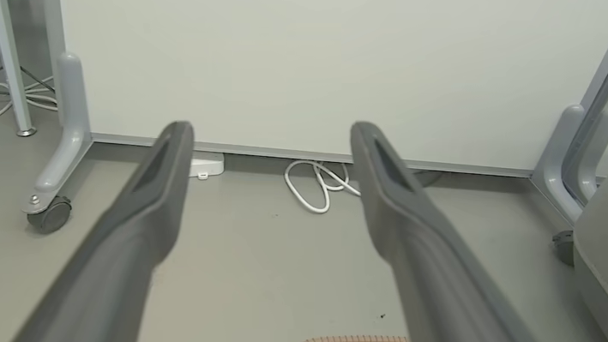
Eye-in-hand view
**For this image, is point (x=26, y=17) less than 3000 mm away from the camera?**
Yes.

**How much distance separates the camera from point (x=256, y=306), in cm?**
65.5

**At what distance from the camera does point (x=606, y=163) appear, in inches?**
35.6

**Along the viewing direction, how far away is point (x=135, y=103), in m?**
0.756

